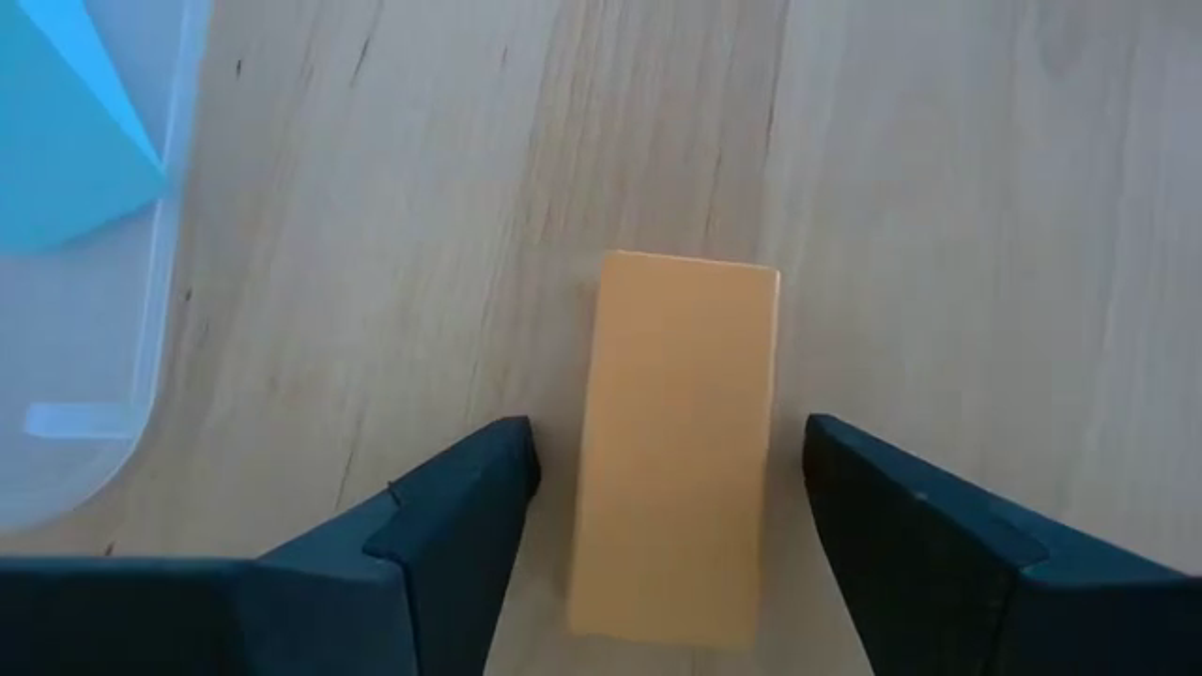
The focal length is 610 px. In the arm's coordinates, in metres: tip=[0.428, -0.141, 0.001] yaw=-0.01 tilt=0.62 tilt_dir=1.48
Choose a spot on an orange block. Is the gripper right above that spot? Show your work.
Orange block: pixel (671, 442)
Where the gripper would land: (662, 451)
Gap right in the picture ≈ -0.001 m
Gap up in the picture ≈ 0.000 m
Picture right, in the arm's axes = (cos(yaw), sin(yaw)) = (cos(-0.01), sin(-0.01)) = (1.000, -0.010)
Picture up, in the arm's axes = (-sin(yaw), cos(yaw)) = (0.010, 1.000)
Move = gap right × picture right + gap up × picture up = -0.001 × (1.000, -0.010) + 0.000 × (0.010, 1.000) = (-0.001, 0.000) m
New position = tip + move = (0.428, -0.141) + (-0.001, 0.000) = (0.427, -0.141) m
Length of the move = √((-0.001)² + 0.000²) = 0.001 m
Lined up (within 0.02 m)? 0.001 < 0.02, so yes
